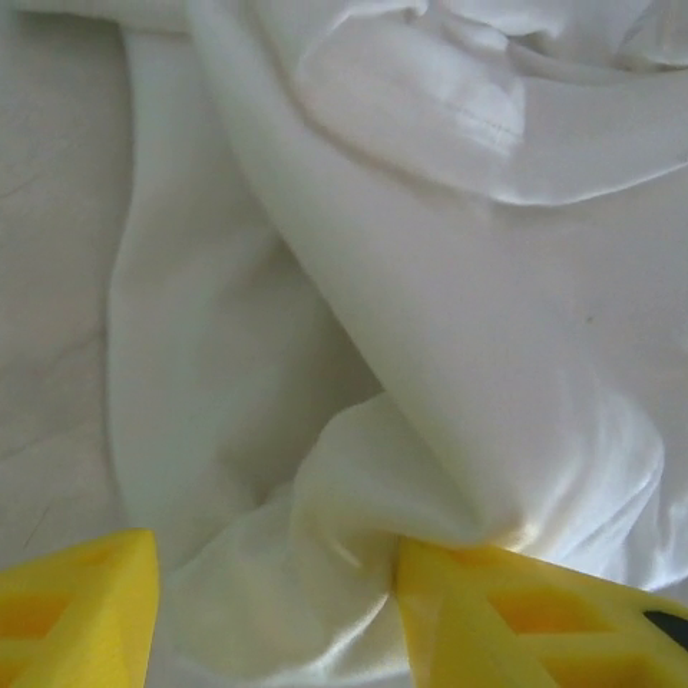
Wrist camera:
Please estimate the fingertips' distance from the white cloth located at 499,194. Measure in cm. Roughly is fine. 13 centimeters
